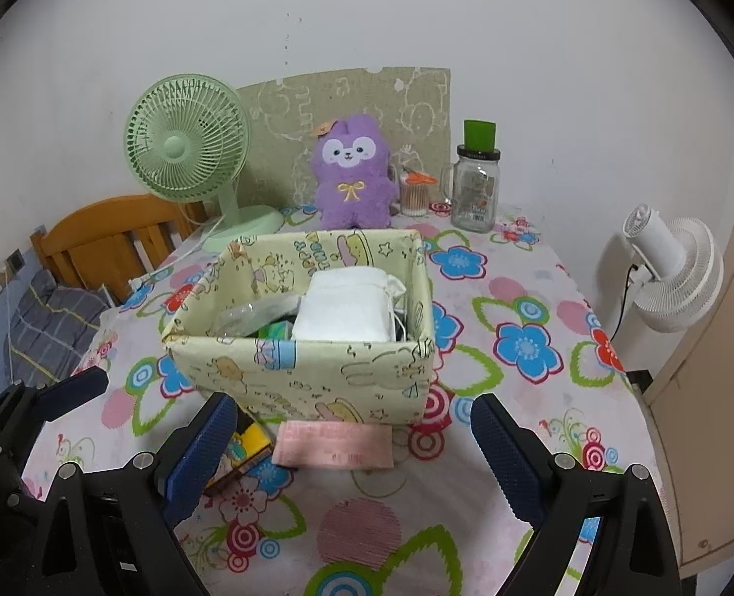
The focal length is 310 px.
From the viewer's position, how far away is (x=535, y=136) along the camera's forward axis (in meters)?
0.487

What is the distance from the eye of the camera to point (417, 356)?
17.5 cm

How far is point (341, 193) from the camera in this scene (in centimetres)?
47.9

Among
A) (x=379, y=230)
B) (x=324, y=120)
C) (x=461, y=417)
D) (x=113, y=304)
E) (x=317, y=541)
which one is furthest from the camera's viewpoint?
(x=113, y=304)

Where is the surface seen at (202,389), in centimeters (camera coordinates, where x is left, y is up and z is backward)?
(13.7, -7.5, -22.0)

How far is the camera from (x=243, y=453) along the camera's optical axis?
0.194 meters

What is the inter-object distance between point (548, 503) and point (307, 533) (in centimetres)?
18.1

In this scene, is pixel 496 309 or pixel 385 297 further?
pixel 496 309

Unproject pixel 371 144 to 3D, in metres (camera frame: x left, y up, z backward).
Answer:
(-0.010, 0.263, -0.478)

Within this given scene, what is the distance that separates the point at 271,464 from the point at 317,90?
597 millimetres

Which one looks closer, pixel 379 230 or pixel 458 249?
pixel 379 230

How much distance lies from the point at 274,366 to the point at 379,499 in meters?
0.123

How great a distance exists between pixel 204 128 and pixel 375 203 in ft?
0.962

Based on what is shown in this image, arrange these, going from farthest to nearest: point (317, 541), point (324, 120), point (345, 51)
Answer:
point (324, 120)
point (345, 51)
point (317, 541)

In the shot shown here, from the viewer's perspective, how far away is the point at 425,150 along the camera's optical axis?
542 mm

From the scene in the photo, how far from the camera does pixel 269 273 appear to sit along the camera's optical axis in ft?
1.055

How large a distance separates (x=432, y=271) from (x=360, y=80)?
0.389 meters

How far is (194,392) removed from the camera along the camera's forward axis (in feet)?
0.873

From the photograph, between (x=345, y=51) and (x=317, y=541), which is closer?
(x=317, y=541)

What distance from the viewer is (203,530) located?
15.7cm

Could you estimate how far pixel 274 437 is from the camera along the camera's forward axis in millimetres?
228

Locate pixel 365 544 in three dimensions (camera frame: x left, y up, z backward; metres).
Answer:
(-0.001, -0.167, -0.158)

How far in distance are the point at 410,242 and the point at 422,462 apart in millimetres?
199
